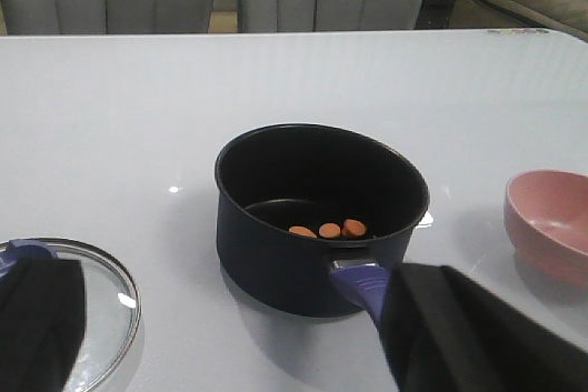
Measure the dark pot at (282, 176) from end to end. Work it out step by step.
True size ≈ 15.1 cm
Opposite edges: (218, 218), (418, 222)
Size in pixels = √((418 - 218)² + (222 - 218)²) = 200 px
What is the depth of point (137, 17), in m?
1.281
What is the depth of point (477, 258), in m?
0.490
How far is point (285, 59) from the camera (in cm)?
86.5
